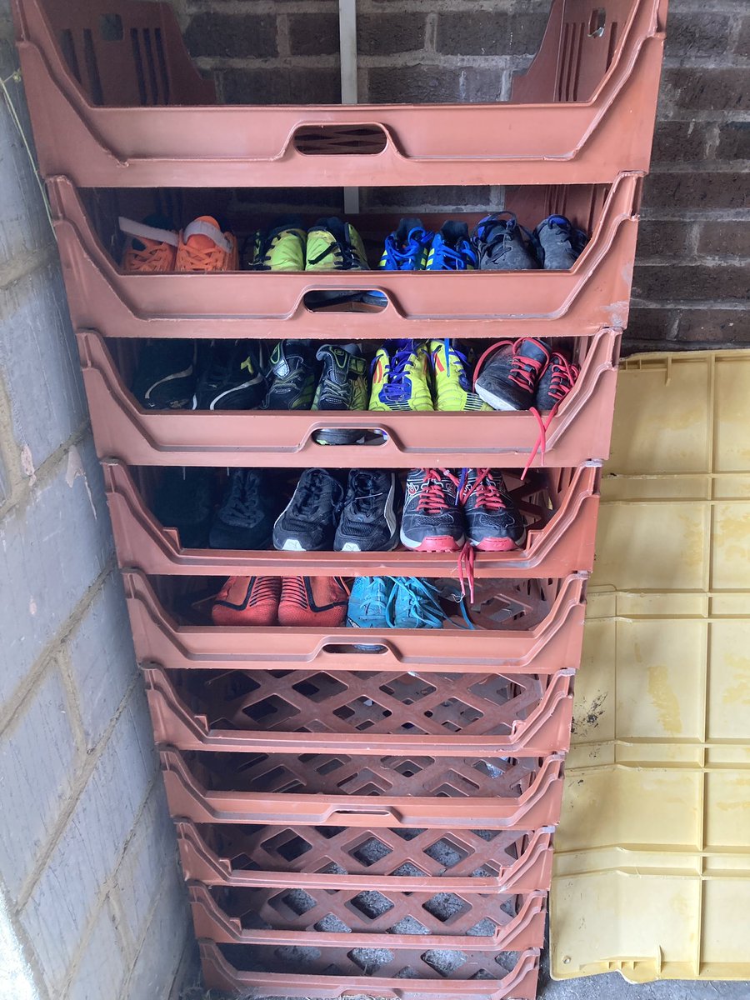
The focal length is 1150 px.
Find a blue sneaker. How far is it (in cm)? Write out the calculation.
Pixel: (403, 253)
Edges: (370, 304), (421, 222)
Size in the image = √((421 - 370)² + (304 - 222)²) = 97 px
True size ≈ 14.7 cm
Depth = focal length × true size / size in the image = 1150 × 14.7 / 97 = 174.3 cm
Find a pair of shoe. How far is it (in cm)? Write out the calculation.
Pixel: (281, 601)
Edges: (213, 602), (347, 601)
Size in the image = √((347 - 213)² + (602 - 601)²) = 134 px
True size ≈ 21.0 cm
Depth = focal length × true size / size in the image = 1150 × 21.0 / 134 = 180.2 cm
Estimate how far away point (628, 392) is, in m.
2.017
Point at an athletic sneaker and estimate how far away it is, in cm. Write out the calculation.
Pixel: (341, 389)
Edges: (338, 443), (344, 345)
Size in the image = √((344 - 338)² + (443 - 345)²) = 98 px
True size ≈ 14.6 cm
Depth = focal length × true size / size in the image = 1150 × 14.6 / 98 = 171.3 cm
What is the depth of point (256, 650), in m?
1.726
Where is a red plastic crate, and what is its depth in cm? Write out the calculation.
Pixel: (404, 289)
Edges: (68, 293), (632, 269)
Size in the image = √((632 - 68)² + (293 - 269)²) = 565 px
True size ≈ 73.7 cm
Depth = focal length × true size / size in the image = 1150 × 73.7 / 565 = 150.0 cm
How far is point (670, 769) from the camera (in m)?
2.077
